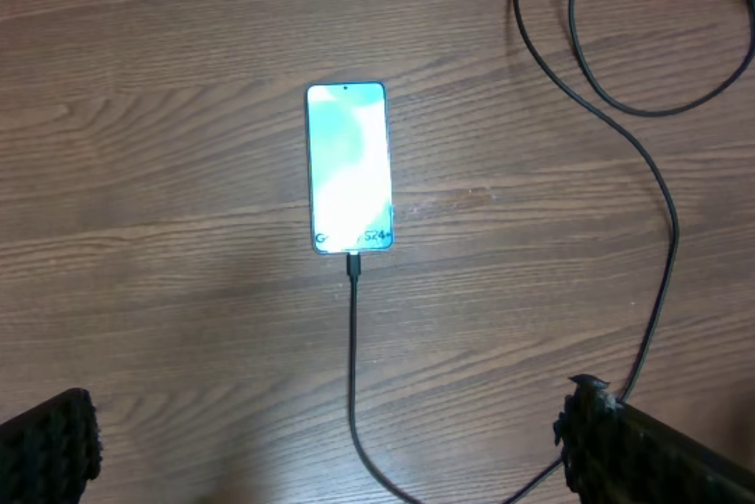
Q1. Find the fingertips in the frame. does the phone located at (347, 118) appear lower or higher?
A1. higher

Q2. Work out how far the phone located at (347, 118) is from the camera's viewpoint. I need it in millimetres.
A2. ~423 millimetres

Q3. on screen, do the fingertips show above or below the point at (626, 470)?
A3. above

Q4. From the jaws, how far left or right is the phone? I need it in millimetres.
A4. 29 millimetres to the right

